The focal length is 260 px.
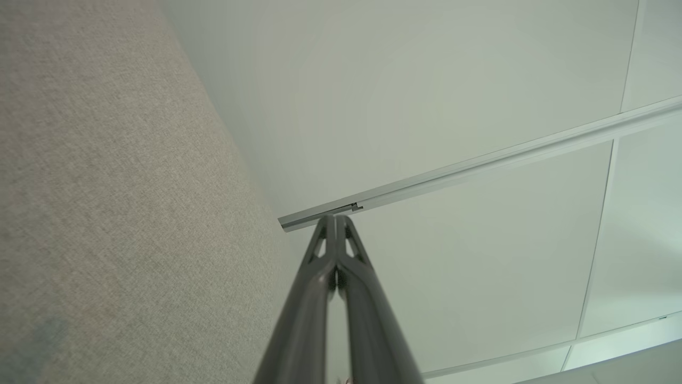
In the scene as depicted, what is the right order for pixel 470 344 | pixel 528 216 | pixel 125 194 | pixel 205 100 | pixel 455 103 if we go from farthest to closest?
pixel 470 344
pixel 528 216
pixel 455 103
pixel 205 100
pixel 125 194

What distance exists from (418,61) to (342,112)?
0.689 feet

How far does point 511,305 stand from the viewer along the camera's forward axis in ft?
3.422

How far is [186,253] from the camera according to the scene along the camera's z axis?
0.718 feet

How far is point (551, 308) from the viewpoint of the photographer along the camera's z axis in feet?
3.533

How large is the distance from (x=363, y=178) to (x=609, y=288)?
3.848ft

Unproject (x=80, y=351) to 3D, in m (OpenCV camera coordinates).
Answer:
(-0.137, 0.080, 0.128)

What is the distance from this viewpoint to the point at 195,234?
23.6 centimetres

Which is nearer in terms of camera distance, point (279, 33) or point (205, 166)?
point (205, 166)

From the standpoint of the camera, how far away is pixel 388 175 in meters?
0.751

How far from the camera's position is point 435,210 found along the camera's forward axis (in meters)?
0.819

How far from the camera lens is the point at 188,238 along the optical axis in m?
0.226

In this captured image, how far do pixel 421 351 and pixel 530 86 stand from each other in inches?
42.15

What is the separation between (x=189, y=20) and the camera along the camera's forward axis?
530mm

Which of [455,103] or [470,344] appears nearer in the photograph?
[455,103]

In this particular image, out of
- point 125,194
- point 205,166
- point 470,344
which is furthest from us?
point 470,344

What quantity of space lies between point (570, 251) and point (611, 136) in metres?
0.429

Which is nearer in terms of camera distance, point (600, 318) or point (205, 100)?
point (205, 100)

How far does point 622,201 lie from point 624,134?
259 mm

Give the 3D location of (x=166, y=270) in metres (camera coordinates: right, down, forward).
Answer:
(-0.133, 0.053, 0.195)

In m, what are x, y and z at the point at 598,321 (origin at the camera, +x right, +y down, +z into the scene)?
(1.188, 0.563, 1.151)

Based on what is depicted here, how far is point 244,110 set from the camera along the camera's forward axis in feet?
2.072

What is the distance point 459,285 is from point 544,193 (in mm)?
426
